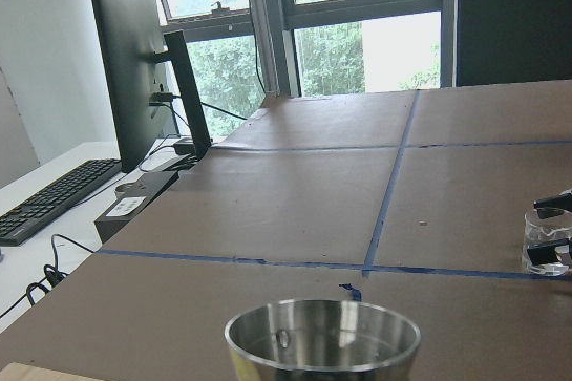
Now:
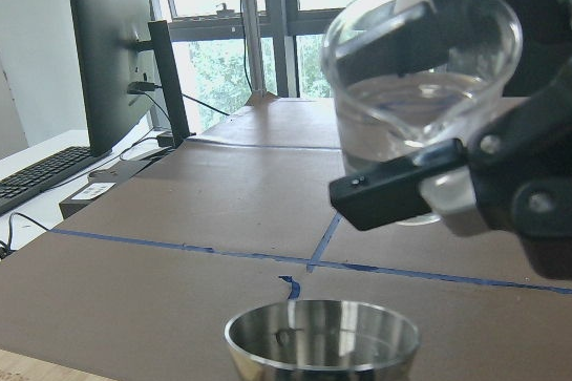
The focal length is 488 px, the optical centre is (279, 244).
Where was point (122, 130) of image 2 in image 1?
[147, 143]
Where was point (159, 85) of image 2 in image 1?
[177, 95]
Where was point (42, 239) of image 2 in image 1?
[91, 261]
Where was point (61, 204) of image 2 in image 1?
[96, 221]
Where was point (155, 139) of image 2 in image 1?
[172, 147]
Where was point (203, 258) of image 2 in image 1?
[256, 270]
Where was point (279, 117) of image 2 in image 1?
[297, 118]
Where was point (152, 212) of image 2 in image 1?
[194, 226]
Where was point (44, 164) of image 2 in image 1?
[66, 180]
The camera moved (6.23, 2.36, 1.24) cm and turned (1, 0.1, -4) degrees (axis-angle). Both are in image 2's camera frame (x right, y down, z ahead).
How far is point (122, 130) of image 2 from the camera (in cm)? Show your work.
Same point in image 1: (147, 143)
Lens distortion: small
With the camera's turn undone = (147, 143) rotated by (-1, -0.1, 4) degrees = (154, 143)
Disparity in x = 154 - 122 = 32 px
Pixels from centre = 154 - 279 = -125 px
Depth = (focal length · move right - pixels from centre · move ahead) / disparity = (488 · 6.23 - (-125) · 1.24) / 32 = (3040.24 - (-155)) / 32 = 3195.24 / 32 = 99.9 cm
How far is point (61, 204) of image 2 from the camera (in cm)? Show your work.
Same point in image 1: (96, 221)
Lens distortion: small
With the camera's turn undone = (96, 221) rotated by (-1, -0.1, 4) degrees = (97, 217)
Disparity in x = 97 - 61 = 36 px
Pixels from centre = 97 - 279 = -182 px
Depth = (focal length · move right - pixels from centre · move ahead) / disparity = (488 · 6.23 - (-182) · 1.24) / 36 = (3040.24 - (-225.68)) / 36 = 3265.92 / 36 = 90.7 cm
